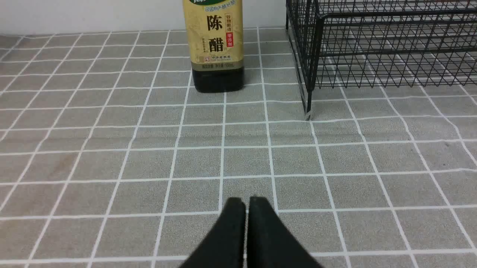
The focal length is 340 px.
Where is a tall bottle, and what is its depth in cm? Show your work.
Position in the image: (214, 22)
Edges: (189, 46), (243, 44)
Apparent size = √((243 - 189)² + (46 - 44)²) = 54 px
Real size ≈ 6.0 cm
Depth = focal length · real size / apparent size = 340 · 6.0 / 54 = 37.8 cm
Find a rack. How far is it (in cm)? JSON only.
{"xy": [413, 34], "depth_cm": 50.5}
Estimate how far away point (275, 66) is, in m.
0.463
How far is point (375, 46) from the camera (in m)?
0.491
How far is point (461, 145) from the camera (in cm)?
33.8
